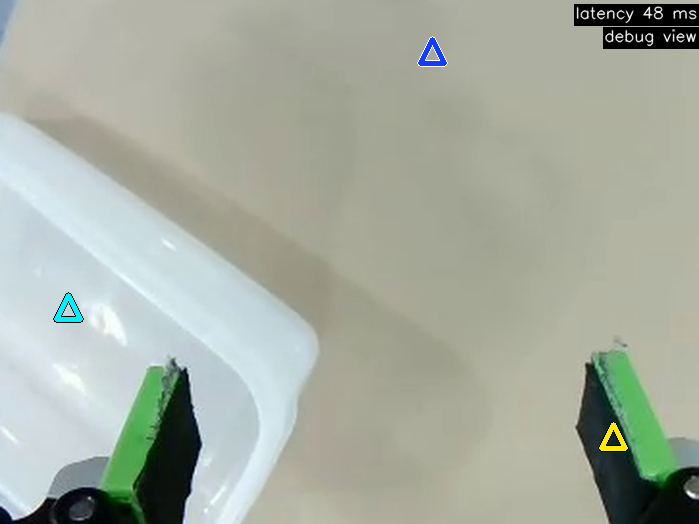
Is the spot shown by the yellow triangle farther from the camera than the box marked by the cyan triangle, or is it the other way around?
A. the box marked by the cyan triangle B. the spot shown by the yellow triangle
A
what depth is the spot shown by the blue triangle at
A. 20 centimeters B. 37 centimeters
B
